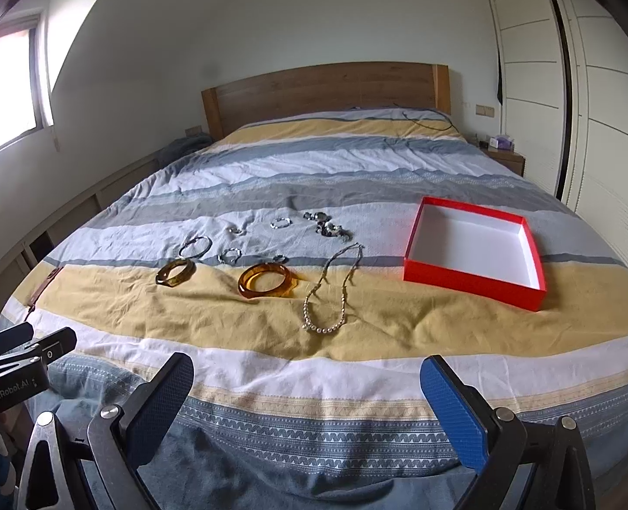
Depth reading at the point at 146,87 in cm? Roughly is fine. 158
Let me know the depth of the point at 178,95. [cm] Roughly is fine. 178
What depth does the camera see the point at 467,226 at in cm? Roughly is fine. 44
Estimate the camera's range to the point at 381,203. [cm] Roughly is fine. 54
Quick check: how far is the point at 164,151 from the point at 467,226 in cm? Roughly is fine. 220
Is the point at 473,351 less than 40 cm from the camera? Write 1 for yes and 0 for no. 1
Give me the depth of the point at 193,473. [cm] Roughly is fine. 15
